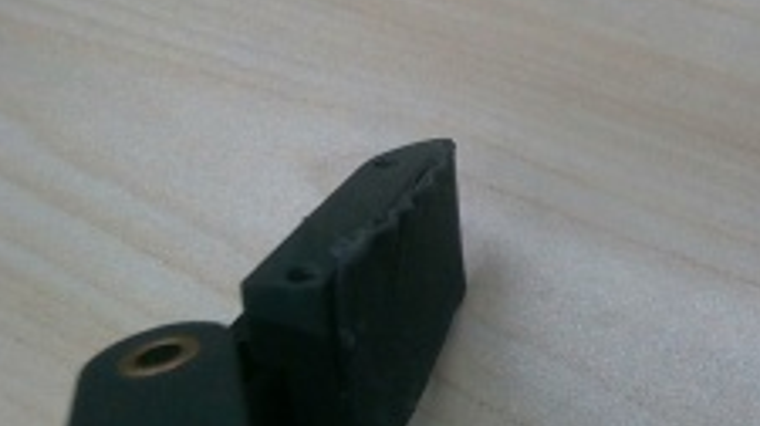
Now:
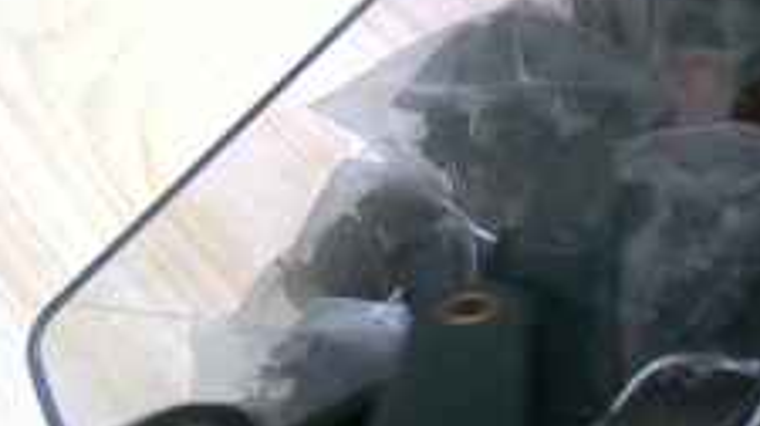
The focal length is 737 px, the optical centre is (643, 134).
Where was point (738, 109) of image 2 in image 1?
out of view
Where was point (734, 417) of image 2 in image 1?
out of view
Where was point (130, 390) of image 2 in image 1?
out of view
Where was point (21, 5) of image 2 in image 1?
out of view
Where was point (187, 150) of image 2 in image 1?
out of view
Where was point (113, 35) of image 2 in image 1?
out of view
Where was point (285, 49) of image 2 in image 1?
out of view
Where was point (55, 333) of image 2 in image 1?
out of view
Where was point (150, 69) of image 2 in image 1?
out of view
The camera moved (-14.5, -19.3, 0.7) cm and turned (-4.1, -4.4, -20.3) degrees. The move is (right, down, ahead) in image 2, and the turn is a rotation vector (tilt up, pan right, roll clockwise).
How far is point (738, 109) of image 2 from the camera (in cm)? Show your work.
Same point in image 1: out of view, so can't triangulate
Depth by eye: about 10.8 cm
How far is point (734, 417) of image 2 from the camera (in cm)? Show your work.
Same point in image 1: out of view, so can't triangulate
Depth by eye: about 7.8 cm
